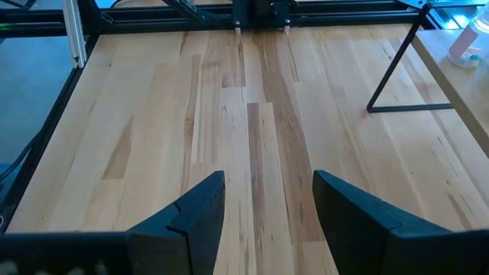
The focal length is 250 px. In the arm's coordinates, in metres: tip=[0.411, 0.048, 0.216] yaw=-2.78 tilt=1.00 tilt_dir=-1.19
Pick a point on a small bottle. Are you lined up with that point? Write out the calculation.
Small bottle: at (469, 49)
Spot straight below the gripper: (262, 267)
Offset right in the picture ≈ 0.214 m
Offset up in the picture ≈ 0.175 m
Picture right, in the arm's axes = (cos(yaw), sin(yaw)) = (cos(-2.78), sin(-2.78)) = (-0.935, -0.354)
Picture up, in the arm's axes = (-sin(yaw), cos(yaw)) = (0.354, -0.935)
Move = offset right × picture right + offset up × picture up = 0.214 × (-0.935, -0.354) + 0.175 × (0.354, -0.935) = (-0.138, -0.239) m
New position = tip + move = (0.411, 0.048) + (-0.138, -0.239) = (0.273, -0.191) m
Length of the move = √((-0.138)² + (-0.239)²) = 0.276 m
Lined up (within 0.02 m)? 0.276 ≥ 0.02, so no
